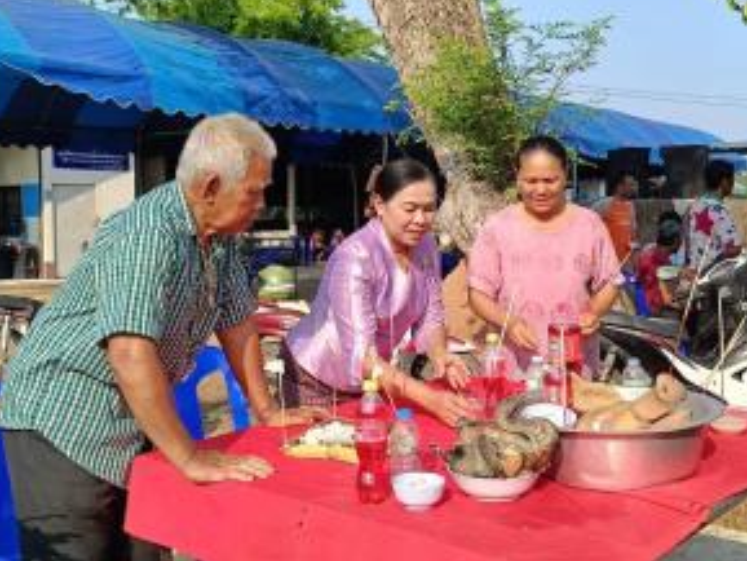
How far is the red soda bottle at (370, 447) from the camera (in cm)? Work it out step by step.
Opposite edges: (371, 376), (373, 503)
Actual size ≈ 25.6 cm
Apparent size = √((373 − 371)² + (503 − 376)²) = 127 px
Focal length ≈ 1030 px
Depth = focal length × actual size / apparent size = 1030 × 25.6 / 127 = 207.6 cm
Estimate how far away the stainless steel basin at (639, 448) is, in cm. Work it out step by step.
Opposite edges: (555, 464), (722, 411)
Actual size ≈ 35.4 cm
Apparent size = √((722 − 555)² + (464 − 411)²) = 175 px
Depth = focal length × actual size / apparent size = 1030 × 35.4 / 175 = 208.4 cm
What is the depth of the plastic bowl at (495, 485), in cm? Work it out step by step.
Opposite edges: (451, 480), (540, 478)
Actual size ≈ 17.1 cm
Apparent size = √((540 − 451)² + (480 − 478)²) = 89 px
Depth = focal length × actual size / apparent size = 1030 × 17.1 / 89 = 197.9 cm
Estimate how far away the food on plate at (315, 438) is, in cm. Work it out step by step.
Opposite edges: (283, 445), (356, 451)
Actual size ≈ 17.3 cm
Apparent size = √((356 − 283)² + (451 − 445)²) = 73 px
Depth = focal length × actual size / apparent size = 1030 × 17.3 / 73 = 244.1 cm
